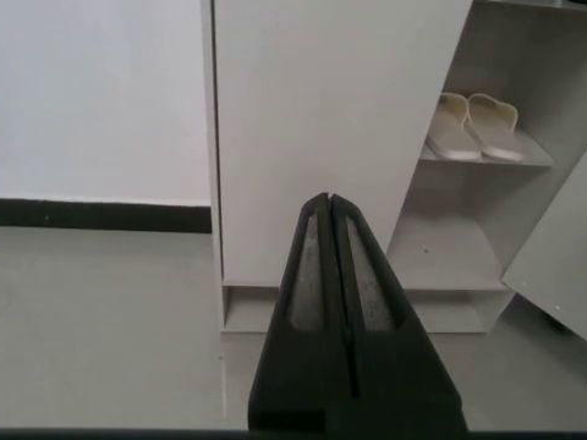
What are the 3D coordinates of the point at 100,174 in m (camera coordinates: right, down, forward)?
(-0.388, -0.092, 0.807)

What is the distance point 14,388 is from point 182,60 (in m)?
0.599

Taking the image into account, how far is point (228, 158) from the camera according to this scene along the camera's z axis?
1.562 ft

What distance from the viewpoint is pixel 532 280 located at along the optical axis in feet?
2.140

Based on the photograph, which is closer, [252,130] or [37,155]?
[252,130]

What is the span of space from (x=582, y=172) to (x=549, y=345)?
16.83 inches

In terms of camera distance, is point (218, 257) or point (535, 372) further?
point (535, 372)

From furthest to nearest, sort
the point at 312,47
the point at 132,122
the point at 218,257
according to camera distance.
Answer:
the point at 132,122 → the point at 218,257 → the point at 312,47

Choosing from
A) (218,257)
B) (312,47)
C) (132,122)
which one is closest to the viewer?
(312,47)

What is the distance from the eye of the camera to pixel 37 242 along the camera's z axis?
2.766 feet

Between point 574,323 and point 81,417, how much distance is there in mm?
777

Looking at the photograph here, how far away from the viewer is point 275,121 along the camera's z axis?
45.3 centimetres

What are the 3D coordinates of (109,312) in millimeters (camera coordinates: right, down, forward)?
(-345, 173, 747)

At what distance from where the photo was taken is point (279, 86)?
0.427 metres

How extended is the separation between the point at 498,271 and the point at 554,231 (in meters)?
0.154

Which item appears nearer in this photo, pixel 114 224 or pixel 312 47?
pixel 312 47

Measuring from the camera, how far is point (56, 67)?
2.213 feet

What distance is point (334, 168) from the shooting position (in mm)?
504

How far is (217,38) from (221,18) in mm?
19

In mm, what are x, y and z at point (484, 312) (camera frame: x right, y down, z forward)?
(378, 183, 784)

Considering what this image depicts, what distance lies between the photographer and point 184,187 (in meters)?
0.843

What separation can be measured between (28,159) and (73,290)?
26.9 centimetres

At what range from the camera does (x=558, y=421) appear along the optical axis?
0.691 metres
